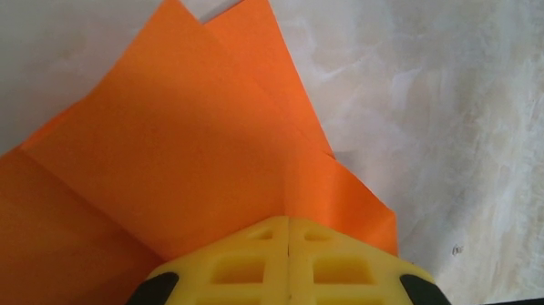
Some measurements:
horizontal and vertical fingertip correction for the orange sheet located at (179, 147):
2.2 centimeters to the left, then 3.3 centimeters up
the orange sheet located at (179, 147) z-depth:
7.2 centimeters
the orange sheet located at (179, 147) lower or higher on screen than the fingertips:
higher
